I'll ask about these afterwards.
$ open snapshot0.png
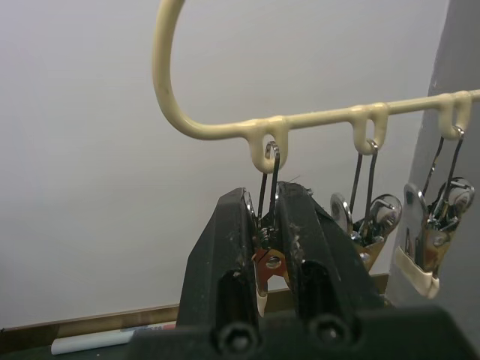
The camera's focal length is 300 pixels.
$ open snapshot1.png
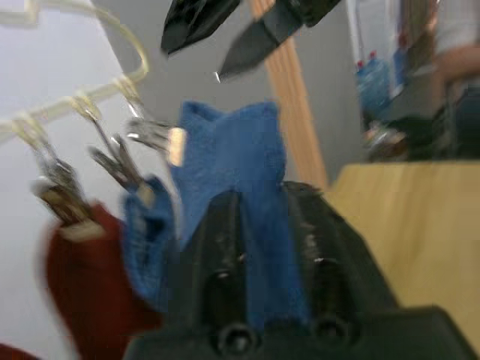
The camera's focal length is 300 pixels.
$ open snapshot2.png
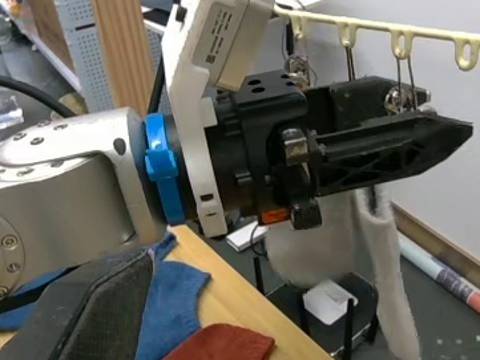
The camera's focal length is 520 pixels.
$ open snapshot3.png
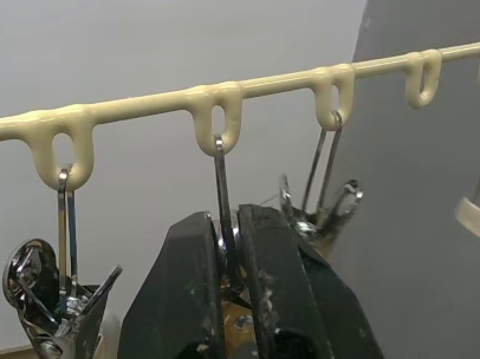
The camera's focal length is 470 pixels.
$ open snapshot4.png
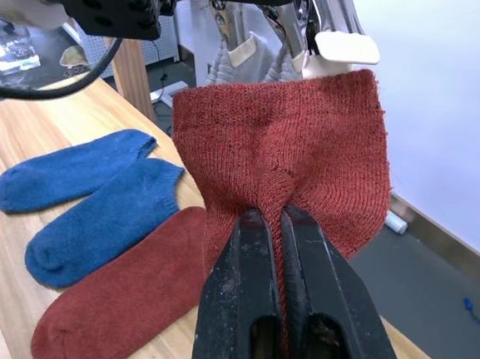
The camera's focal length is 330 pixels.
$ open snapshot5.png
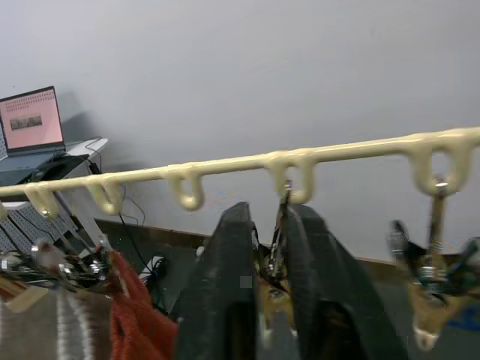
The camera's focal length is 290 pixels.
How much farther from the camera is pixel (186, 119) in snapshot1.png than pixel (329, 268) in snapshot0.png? 7.5 centimeters
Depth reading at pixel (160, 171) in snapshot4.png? Approximately 37.3 centimeters
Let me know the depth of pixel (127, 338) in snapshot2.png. Approximately 8.9 centimeters
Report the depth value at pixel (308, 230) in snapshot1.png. Approximately 7.4 centimeters
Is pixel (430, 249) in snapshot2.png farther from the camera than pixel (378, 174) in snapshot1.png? Yep
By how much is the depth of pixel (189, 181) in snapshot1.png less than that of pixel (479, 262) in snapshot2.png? 103.3 centimeters
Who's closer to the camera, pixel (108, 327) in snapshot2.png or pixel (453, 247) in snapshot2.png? Pixel (108, 327) in snapshot2.png
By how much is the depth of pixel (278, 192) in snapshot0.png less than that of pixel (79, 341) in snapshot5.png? 3.9 centimeters
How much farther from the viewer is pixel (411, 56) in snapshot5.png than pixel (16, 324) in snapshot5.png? Approximately 46.9 centimeters
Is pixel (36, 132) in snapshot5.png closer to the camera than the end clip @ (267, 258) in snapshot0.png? Nope
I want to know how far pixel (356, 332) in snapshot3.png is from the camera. Approximately 6.9 centimeters
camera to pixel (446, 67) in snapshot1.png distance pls Approximately 85.7 centimeters
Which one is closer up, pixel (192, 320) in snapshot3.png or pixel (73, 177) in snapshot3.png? Pixel (192, 320) in snapshot3.png
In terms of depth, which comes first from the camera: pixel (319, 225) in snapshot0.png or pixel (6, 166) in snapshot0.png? Pixel (319, 225) in snapshot0.png
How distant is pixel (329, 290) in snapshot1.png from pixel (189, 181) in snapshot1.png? Approximately 8.1 centimeters
